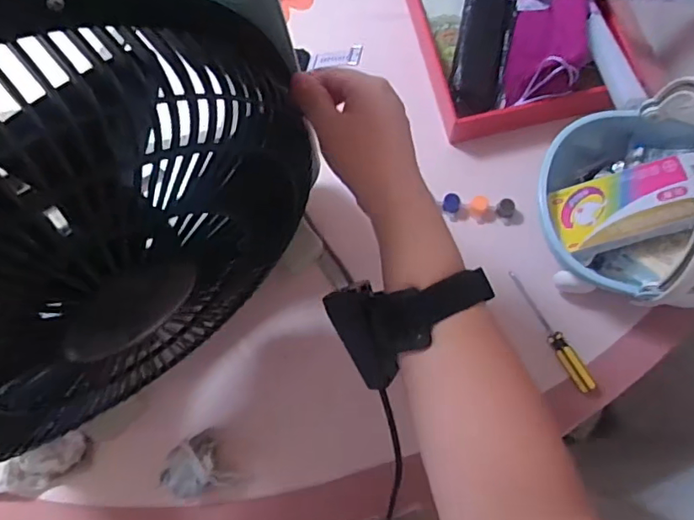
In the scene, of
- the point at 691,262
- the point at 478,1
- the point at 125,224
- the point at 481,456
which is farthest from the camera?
the point at 478,1

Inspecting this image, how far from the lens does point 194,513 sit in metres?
0.522

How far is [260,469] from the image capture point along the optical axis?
21.78 inches

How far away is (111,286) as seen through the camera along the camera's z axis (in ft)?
1.104

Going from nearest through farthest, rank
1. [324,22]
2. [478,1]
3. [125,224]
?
[125,224], [478,1], [324,22]

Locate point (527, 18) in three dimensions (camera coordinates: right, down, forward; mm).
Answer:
(215, -287, 629)

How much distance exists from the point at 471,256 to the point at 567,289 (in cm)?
10.5

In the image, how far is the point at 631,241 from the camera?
49.6 centimetres

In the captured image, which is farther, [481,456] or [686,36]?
[686,36]

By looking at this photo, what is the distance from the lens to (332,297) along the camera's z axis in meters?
0.368

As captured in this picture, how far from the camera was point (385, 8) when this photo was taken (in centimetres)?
66.0

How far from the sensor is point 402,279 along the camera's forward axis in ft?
1.036

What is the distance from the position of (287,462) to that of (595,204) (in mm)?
401

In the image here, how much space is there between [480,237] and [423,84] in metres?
0.191

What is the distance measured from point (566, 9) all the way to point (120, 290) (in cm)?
54.3

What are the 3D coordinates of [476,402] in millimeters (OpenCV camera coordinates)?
(71, 78, 292)

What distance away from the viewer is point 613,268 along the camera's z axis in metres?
0.539

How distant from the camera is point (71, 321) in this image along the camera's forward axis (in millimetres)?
322

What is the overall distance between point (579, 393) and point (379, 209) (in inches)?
12.50

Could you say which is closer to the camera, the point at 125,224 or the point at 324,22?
the point at 125,224

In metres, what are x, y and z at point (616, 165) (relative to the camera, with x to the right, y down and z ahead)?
(0.274, -0.097, 0.534)

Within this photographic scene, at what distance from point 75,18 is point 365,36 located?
0.466m

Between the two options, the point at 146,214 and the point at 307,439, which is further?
the point at 307,439
